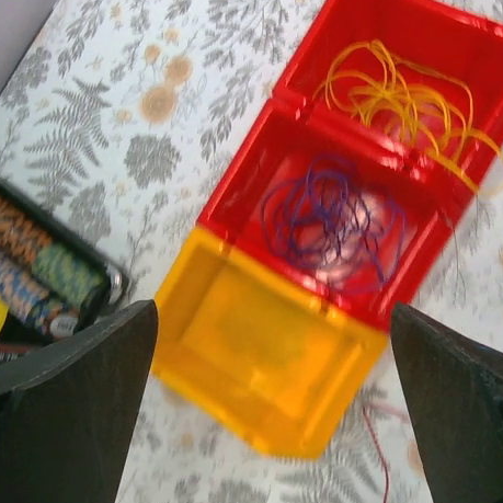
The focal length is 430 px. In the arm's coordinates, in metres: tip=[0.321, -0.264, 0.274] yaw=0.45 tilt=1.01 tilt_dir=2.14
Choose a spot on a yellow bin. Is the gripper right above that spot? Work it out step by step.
Yellow bin: pixel (253, 349)
Where the gripper would land: (318, 312)
Error right in the picture ≈ -0.068 m
Error up in the picture ≈ -0.034 m
Picture right, in the arm's axes = (cos(yaw), sin(yaw)) = (cos(0.45), sin(0.45)) = (0.900, 0.435)
Picture up, in the arm's axes = (-sin(yaw), cos(yaw)) = (-0.435, 0.900)
Move = error right × picture right + error up × picture up = -0.068 × (0.900, 0.435) + (-0.034) × (-0.435, 0.900) = (-0.046, -0.060) m
New position = tip + move = (0.321, -0.264) + (-0.046, -0.060) = (0.275, -0.324) m
Length of the move = √((-0.046)² + (-0.060)²) = 0.076 m
Lined up (within 0.02 m)? 0.076 ≥ 0.02, so no
